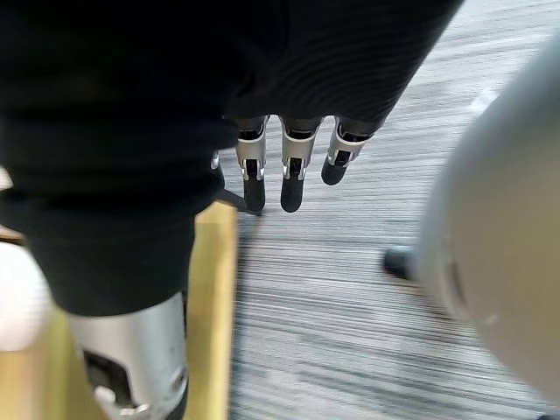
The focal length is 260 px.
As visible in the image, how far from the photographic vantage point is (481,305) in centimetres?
14.1

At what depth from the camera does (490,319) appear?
0.138 m

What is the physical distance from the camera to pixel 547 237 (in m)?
0.107

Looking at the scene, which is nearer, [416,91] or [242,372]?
[416,91]

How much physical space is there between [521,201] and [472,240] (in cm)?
3.0

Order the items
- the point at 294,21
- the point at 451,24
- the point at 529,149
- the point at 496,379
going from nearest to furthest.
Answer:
1. the point at 294,21
2. the point at 529,149
3. the point at 496,379
4. the point at 451,24

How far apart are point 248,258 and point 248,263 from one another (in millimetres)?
13

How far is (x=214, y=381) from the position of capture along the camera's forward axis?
544mm

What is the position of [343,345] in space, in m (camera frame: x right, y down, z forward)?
(0.147, 0.259, 0.548)

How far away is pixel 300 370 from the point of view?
0.576 metres

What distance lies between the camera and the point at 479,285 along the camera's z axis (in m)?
0.139

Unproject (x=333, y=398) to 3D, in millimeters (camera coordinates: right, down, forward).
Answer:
(127, 368, 544)

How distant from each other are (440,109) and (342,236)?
0.314m

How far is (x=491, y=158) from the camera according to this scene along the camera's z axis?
12.1 cm

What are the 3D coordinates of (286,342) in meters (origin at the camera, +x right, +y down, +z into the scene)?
(0.032, 0.275, 0.594)

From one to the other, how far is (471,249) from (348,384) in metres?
0.511

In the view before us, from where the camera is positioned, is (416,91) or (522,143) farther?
(416,91)

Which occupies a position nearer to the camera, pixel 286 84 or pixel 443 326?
pixel 286 84

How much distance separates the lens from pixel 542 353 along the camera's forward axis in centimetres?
11.9

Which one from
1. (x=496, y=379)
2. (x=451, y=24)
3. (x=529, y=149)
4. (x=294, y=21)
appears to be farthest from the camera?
(x=451, y=24)

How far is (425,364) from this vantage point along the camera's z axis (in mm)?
489

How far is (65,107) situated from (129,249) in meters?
0.026

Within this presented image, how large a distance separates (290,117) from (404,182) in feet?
1.724
